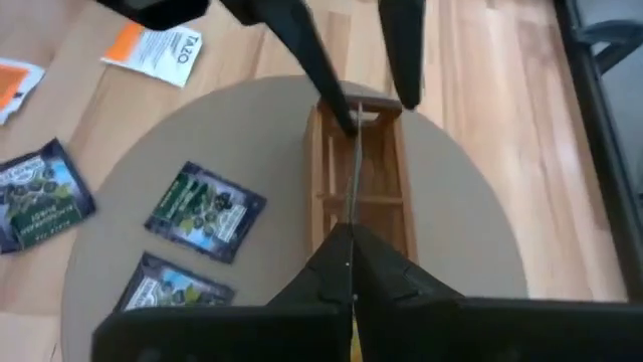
depth to the dark Blackcurrant Burst tea packet near (206, 211) ... 26.4 cm
required jaw opening for the dark Blackcurrant Burst tea packet near (206, 211) ... 7.4 cm
